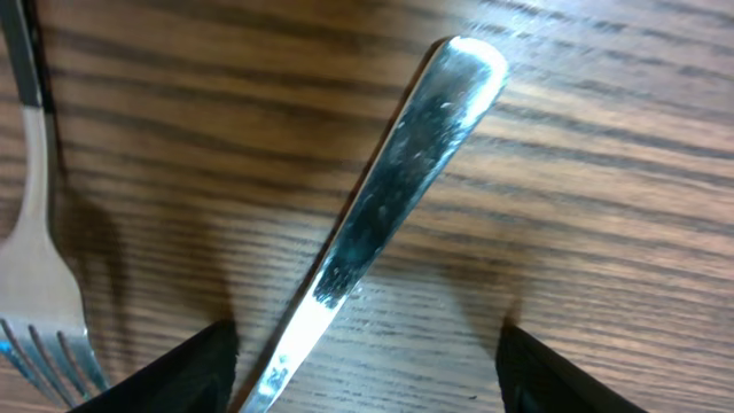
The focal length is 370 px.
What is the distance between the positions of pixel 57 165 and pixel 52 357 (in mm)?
48

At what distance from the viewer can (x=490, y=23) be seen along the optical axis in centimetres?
6.3

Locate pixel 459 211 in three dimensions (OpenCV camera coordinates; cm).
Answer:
(1.9, 0.1, 7.8)

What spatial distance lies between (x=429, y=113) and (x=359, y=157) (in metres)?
0.016

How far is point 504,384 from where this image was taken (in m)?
0.092

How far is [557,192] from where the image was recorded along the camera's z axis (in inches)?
2.99

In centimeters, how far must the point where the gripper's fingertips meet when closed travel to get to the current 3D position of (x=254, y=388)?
3.6

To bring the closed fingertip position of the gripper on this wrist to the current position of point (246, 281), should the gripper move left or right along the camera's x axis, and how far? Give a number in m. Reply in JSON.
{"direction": "left", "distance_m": 0.028}

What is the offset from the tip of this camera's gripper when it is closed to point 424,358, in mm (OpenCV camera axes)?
(16, 6, 2)

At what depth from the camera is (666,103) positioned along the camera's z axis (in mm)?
68

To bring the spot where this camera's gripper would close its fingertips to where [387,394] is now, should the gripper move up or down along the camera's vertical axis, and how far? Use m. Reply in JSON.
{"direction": "down", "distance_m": 0.018}

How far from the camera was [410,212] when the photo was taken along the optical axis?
0.258 feet

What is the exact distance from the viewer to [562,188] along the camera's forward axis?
7.6 cm

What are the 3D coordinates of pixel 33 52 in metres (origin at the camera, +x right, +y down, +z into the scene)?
(-0.060, -0.028, 0.066)

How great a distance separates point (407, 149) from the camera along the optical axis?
72 mm

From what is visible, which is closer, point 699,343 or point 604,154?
point 604,154

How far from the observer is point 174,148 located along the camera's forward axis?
0.074m

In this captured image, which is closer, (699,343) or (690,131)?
(690,131)

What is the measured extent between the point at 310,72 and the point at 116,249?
0.061m

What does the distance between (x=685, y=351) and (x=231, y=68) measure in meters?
0.126

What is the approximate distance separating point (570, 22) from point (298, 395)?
109mm

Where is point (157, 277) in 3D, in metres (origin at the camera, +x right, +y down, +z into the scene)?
(-0.050, 0.016, 0.088)

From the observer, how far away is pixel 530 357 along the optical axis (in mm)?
77

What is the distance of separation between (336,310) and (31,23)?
0.081 m
